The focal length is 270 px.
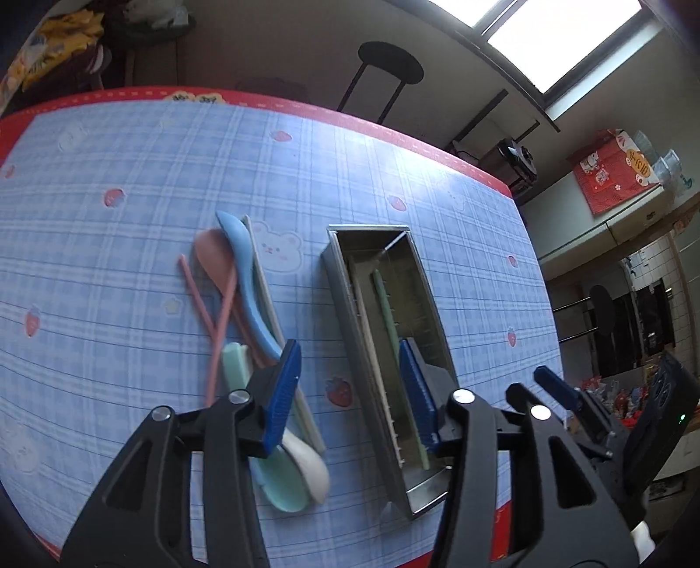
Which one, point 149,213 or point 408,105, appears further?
point 408,105

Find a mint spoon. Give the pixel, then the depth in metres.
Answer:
(280, 485), 0.166 metres

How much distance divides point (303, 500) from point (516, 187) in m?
1.413

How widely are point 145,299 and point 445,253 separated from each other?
1.185ft

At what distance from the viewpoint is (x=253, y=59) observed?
73.0cm

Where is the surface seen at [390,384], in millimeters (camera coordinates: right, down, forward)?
(40, 103, 253)

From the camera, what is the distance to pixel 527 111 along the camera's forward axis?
1014 mm

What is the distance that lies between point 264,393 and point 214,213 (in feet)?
0.719

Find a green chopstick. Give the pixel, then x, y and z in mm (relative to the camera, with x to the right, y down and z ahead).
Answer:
(387,306), at (40, 26, 282)

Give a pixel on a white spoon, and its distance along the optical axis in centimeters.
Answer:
[306,468], 16.6 centimeters

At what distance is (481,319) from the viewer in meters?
0.349

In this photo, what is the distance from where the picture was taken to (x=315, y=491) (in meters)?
0.160

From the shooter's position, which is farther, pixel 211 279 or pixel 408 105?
pixel 408 105

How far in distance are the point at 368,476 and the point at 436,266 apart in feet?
0.872

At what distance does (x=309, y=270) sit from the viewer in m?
0.264

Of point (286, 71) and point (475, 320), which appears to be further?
point (286, 71)

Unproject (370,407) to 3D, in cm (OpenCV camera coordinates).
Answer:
(1.8, 11.1, 21.8)

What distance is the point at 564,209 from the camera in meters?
1.328

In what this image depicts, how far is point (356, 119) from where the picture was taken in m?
0.402

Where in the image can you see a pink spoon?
(215, 258)

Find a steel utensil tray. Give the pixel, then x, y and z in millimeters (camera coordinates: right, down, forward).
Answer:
(345, 315), at (-4, 31, 240)

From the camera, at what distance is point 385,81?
0.897 m

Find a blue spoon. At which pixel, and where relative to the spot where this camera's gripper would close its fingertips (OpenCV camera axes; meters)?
(245,271), offset (-0.087, -0.043, 0.084)
